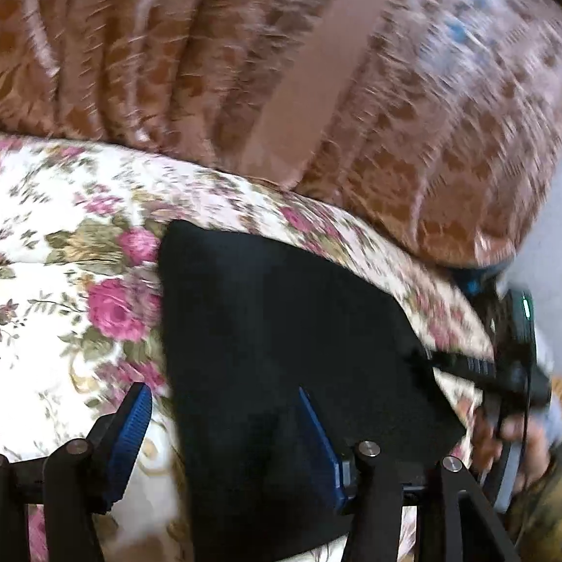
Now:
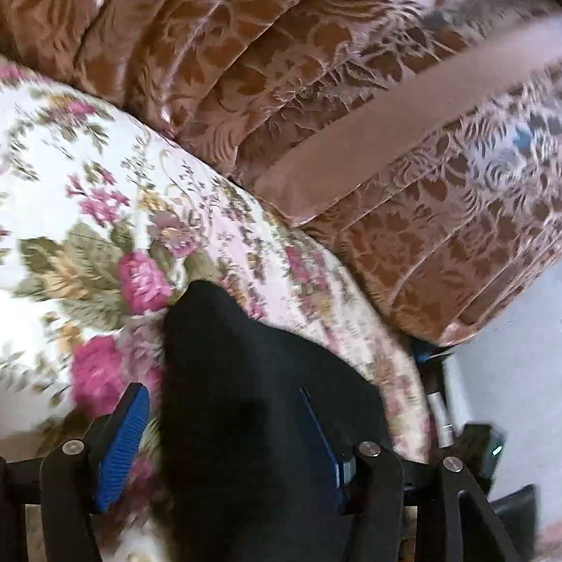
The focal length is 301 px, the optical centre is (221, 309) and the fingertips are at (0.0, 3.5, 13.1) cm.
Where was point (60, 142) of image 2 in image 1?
[62, 175]
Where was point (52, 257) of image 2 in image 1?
[68, 239]
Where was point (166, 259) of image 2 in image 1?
[159, 228]
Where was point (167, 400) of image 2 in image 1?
[166, 314]
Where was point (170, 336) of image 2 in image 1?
[163, 270]
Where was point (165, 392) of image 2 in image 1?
[165, 308]
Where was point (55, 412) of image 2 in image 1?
[76, 327]
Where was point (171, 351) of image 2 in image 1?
[166, 281]
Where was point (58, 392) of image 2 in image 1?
[78, 314]
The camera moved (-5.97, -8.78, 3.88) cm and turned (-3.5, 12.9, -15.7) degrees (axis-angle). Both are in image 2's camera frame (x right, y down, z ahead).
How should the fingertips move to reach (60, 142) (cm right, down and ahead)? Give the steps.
Same point in image 1: (62, 175)
Lens distortion: too large to triangulate
Estimated depth ≈ 20.4 cm
Right of the camera ≈ -14.0 cm
Down from the camera ≈ -14.6 cm
From the fingertips = (right, down, depth) − fingertips = (-14.0, -14.6, 20.4) − (0.0, 3.5, 13.1) = (-14.0, -18.1, 7.3) cm
Between the fingers? no
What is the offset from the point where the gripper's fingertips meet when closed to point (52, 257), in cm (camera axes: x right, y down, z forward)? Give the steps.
Same point in image 1: (68, 239)
Lens distortion: too large to triangulate
Estimated depth ≈ 16.6 cm
Right of the camera ≈ -10.7 cm
Down from the camera ≈ -3.3 cm
From the fingertips = (right, down, depth) − fingertips = (-10.7, -3.3, 16.6) − (0.0, 3.5, 13.1) = (-10.7, -6.8, 3.5) cm
Between the fingers? no
